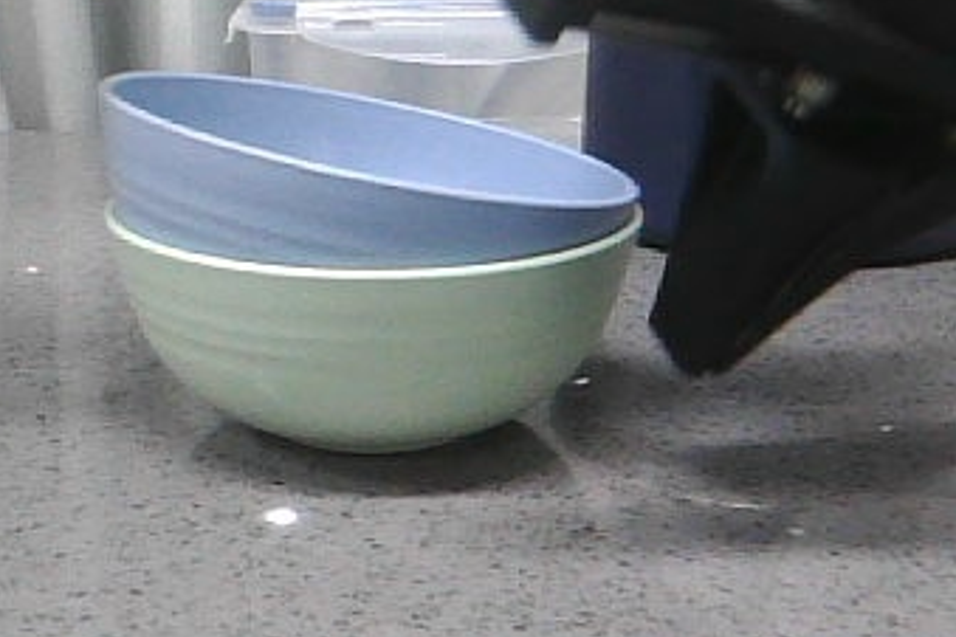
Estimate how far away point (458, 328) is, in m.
0.298
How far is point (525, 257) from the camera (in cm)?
29.7
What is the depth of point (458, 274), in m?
0.292
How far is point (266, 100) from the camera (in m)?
0.393
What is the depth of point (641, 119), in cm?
50.7
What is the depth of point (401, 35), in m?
0.617
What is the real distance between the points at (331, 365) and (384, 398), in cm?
1.5
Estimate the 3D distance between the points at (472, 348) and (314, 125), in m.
0.130
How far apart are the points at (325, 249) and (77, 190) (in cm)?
52.1
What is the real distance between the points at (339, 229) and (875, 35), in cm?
10.8
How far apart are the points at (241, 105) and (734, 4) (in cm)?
16.6
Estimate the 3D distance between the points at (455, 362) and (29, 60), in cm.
59.0
